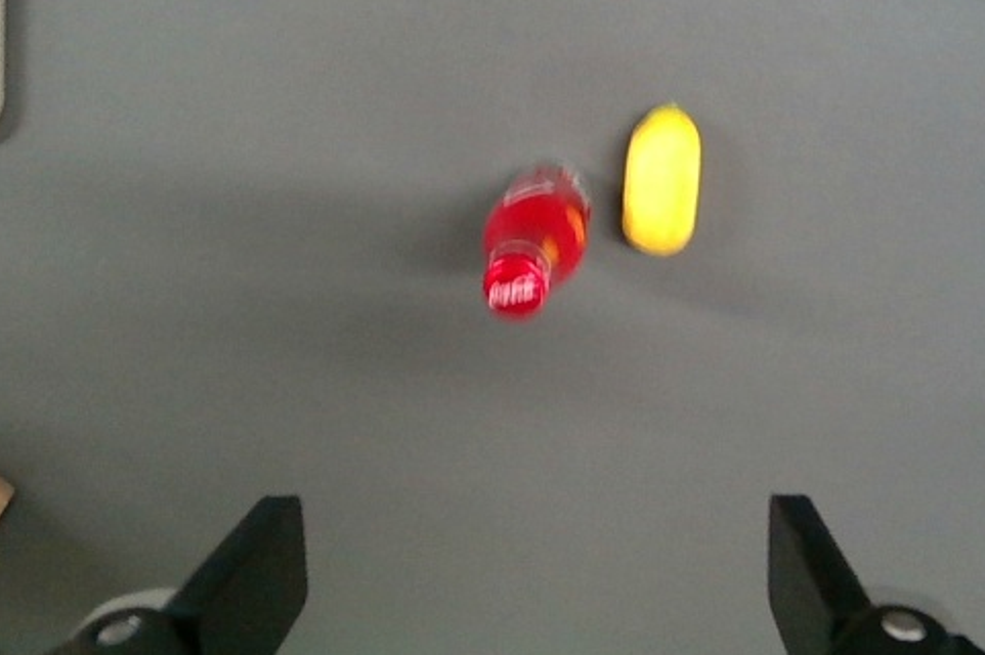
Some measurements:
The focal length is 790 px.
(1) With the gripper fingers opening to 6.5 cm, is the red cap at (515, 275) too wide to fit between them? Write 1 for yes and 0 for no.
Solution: 0
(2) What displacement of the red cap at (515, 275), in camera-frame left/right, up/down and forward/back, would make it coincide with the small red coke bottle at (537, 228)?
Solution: right 1 cm, up 2 cm, forward 3 cm
